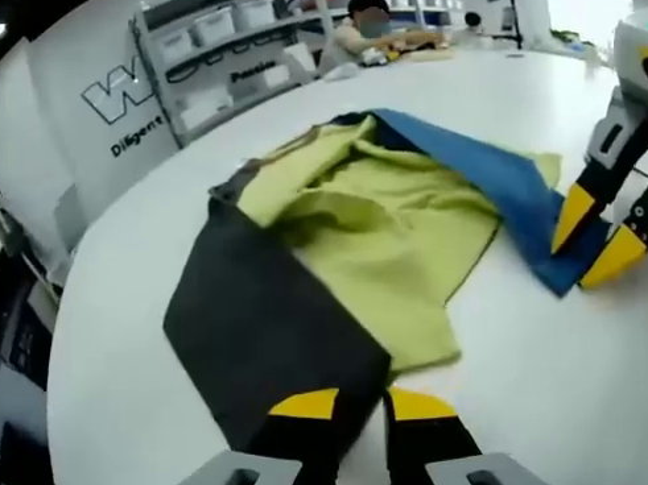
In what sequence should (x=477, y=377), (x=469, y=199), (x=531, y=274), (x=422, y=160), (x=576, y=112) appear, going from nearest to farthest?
(x=477, y=377), (x=531, y=274), (x=469, y=199), (x=422, y=160), (x=576, y=112)

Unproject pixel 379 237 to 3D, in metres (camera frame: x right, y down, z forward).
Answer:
(0.035, -0.003, 0.176)

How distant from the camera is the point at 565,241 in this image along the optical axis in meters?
0.126

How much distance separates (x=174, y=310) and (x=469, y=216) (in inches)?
9.53

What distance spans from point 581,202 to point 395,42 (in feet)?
3.992

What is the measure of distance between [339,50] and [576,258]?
4.763 feet

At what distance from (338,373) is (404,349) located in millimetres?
34

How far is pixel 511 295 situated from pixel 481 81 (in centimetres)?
62.3

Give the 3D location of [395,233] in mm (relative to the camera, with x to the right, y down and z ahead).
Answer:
(44, -6, 172)

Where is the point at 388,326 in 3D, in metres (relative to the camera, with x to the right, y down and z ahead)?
(0.032, 0.042, 0.135)

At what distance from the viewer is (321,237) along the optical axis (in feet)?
0.657

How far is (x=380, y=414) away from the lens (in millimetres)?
112

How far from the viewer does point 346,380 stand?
12.1 centimetres

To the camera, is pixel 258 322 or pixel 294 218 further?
pixel 294 218

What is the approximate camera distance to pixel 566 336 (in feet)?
0.327

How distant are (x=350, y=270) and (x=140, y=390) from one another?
19.2 centimetres

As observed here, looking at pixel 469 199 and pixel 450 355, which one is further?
pixel 469 199

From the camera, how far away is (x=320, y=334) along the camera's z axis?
0.474ft

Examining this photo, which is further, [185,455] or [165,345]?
[165,345]

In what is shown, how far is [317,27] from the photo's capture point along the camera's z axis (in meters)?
2.467

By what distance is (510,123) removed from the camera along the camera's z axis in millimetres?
297

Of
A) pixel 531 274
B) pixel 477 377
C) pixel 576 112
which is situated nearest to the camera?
pixel 477 377

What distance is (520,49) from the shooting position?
1.286 meters
